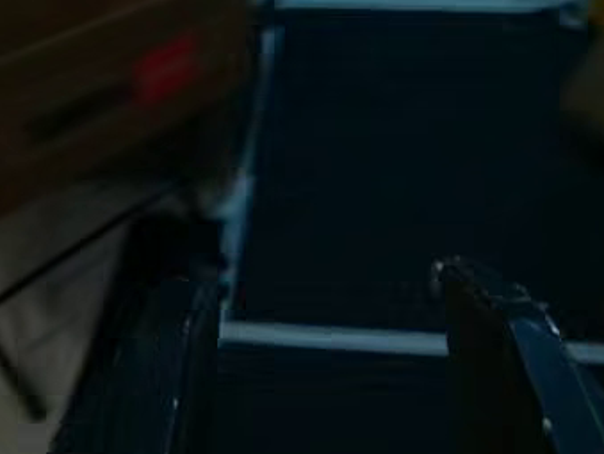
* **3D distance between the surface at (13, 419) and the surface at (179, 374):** 1.09 m
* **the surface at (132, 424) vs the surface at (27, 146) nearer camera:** the surface at (132, 424)
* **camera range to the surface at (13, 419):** 1.06 m
